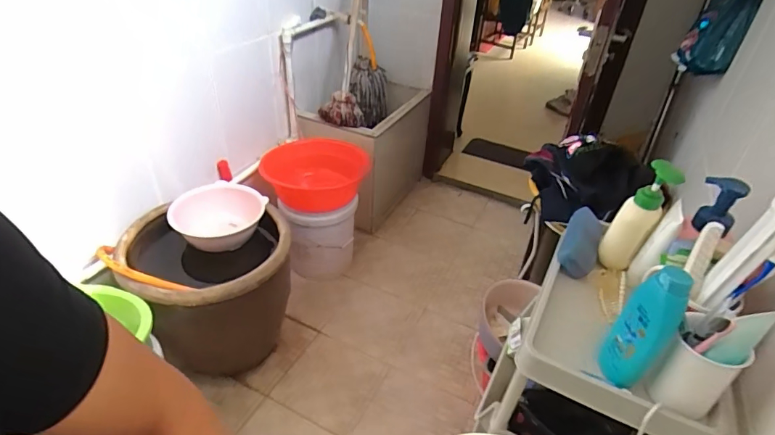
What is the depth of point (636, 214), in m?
0.610
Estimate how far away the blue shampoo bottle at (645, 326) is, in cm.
49.5
